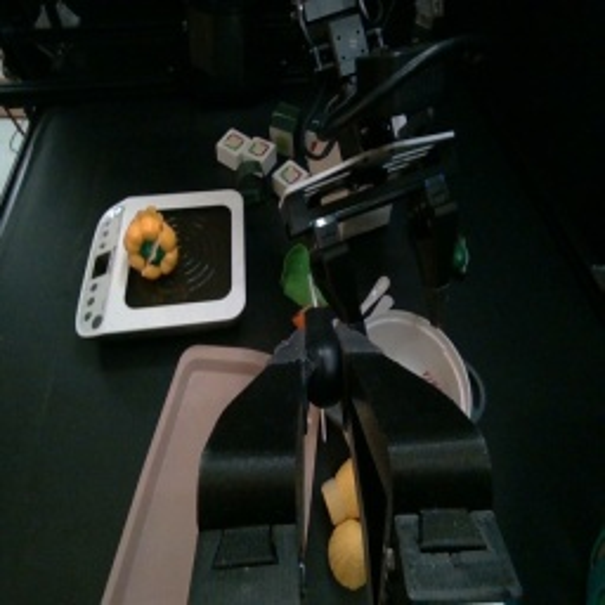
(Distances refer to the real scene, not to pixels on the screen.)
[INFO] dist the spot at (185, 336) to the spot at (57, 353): 128 mm
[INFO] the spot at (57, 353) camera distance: 375 mm
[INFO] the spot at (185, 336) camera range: 390 mm
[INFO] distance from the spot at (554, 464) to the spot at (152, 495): 354 mm
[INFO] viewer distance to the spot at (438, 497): 72 mm
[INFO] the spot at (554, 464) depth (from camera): 330 mm
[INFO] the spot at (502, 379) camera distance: 371 mm
